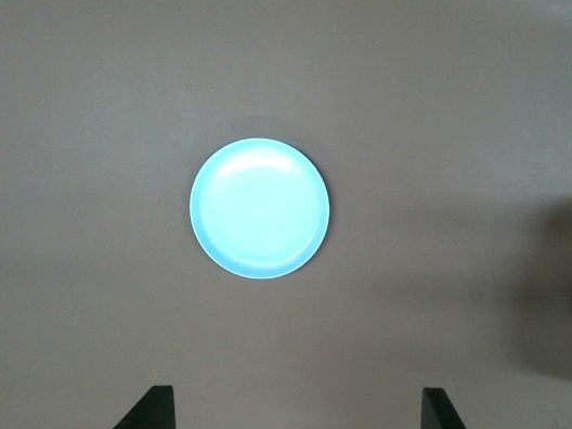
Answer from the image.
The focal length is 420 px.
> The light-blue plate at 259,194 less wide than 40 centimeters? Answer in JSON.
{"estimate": true}
